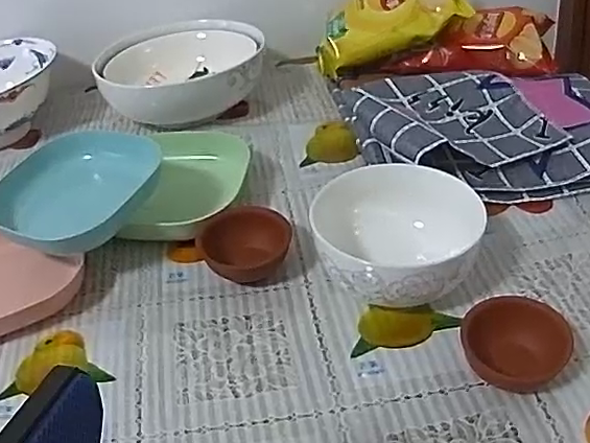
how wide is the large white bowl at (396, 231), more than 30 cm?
Nope
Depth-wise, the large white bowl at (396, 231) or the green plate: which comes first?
Going with the large white bowl.
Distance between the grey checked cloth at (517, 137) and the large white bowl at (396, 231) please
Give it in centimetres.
Somewhere around 17.2 cm.
